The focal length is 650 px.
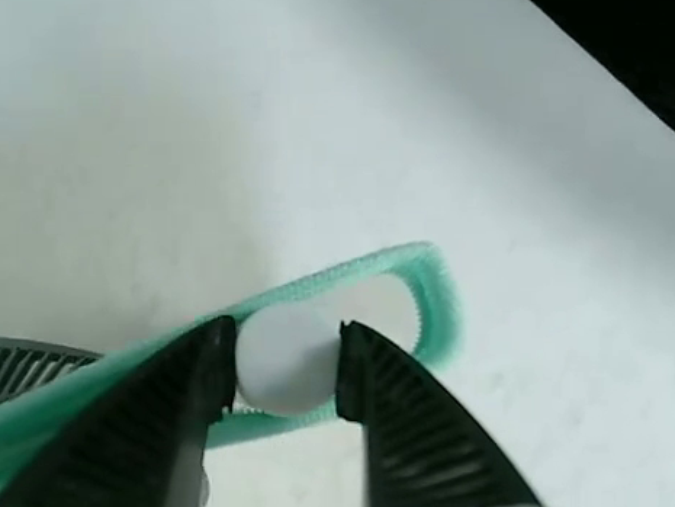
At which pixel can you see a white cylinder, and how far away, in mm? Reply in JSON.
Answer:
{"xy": [288, 363], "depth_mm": 130}

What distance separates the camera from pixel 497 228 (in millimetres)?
393

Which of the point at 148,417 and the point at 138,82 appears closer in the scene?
the point at 148,417

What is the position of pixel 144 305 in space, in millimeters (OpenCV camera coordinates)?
(-100, 27, 335)

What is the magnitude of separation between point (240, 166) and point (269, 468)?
0.16m

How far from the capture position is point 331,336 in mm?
133

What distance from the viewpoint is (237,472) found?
1.061 feet

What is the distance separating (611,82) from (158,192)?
0.998 feet

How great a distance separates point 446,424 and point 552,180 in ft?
1.11

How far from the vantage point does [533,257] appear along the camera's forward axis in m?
0.39

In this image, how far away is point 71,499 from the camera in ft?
0.27

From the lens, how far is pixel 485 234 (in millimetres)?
390

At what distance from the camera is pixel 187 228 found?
1.153 ft

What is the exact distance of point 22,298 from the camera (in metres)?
0.32

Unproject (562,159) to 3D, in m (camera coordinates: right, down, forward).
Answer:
(0.140, -0.059, 0.417)

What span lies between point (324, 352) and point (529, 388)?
26.6 cm
